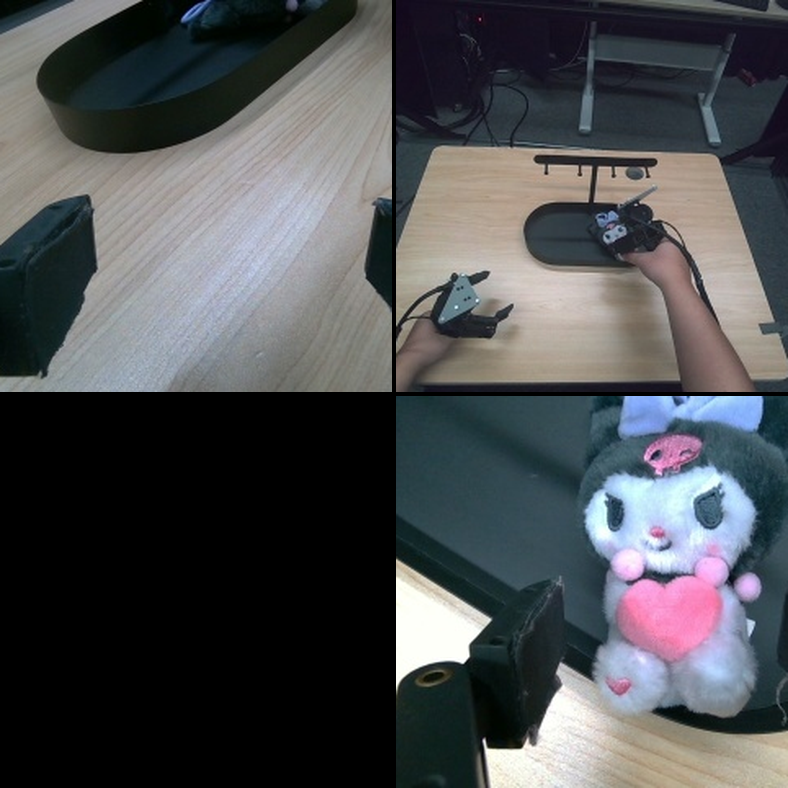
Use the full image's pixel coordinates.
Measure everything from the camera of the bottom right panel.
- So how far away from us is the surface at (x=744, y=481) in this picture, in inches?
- 4.0 in
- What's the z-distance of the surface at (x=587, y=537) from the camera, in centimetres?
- 12.7 cm
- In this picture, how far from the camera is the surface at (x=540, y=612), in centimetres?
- 8.5 cm
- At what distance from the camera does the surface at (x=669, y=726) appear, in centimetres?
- 14.7 cm
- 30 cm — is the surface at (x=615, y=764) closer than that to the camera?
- yes
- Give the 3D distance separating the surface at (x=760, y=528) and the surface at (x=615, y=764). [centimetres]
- 11.1 cm
